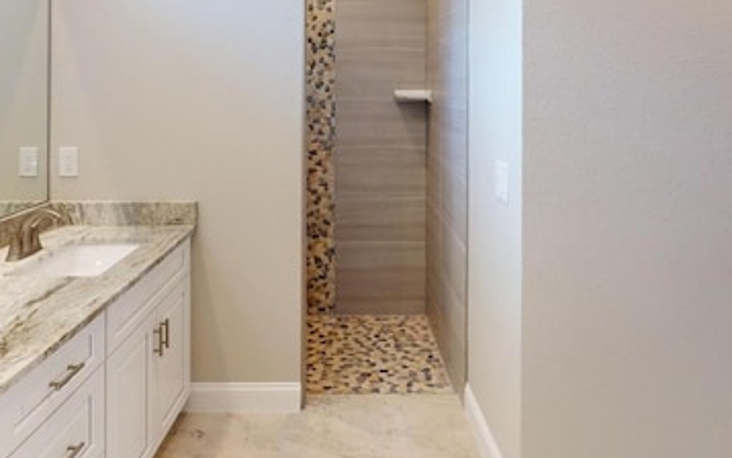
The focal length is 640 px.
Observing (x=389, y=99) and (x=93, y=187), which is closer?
(x=93, y=187)

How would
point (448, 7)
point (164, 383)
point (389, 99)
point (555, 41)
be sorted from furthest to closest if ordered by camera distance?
point (389, 99), point (448, 7), point (164, 383), point (555, 41)

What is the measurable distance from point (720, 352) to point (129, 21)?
8.58ft

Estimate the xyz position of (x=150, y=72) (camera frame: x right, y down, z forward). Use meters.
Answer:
(-0.99, -0.72, 2.81)

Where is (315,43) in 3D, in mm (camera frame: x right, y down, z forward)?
(-345, -1247, 4233)

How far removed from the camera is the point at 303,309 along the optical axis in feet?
10.1

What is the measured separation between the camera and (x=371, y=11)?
4.23m

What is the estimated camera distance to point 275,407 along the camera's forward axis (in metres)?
3.03

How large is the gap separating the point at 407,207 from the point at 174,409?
2.26 m

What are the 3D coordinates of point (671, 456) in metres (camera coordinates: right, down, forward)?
(0.96, 0.72, 2.31)

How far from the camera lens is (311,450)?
2.71 meters

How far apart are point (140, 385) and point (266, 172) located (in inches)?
44.2

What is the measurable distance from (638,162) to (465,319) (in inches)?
47.7

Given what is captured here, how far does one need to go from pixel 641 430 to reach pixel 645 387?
0.14 m

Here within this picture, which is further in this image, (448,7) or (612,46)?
(448,7)

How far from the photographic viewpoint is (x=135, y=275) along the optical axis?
81.6 inches

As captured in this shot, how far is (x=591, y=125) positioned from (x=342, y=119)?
2.41 meters

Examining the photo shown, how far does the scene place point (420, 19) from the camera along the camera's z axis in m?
4.26

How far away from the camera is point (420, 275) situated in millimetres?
4511

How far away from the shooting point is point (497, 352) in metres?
2.51

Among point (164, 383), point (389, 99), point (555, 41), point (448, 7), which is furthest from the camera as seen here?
point (389, 99)

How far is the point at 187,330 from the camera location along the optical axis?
286cm

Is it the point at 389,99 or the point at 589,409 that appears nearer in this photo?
the point at 589,409
